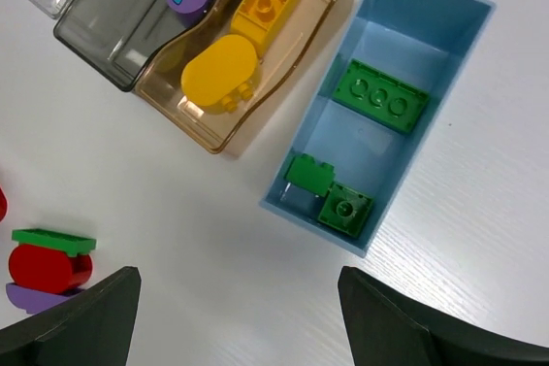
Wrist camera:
quick one: does the light blue bin @ [416, 31] move right or left to get to the purple lego @ [35, 302]?
Left.
Relative to the photo, should the light blue bin @ [416, 31] be pushed down or up so it arrives at the purple lego @ [35, 302]?
Down.
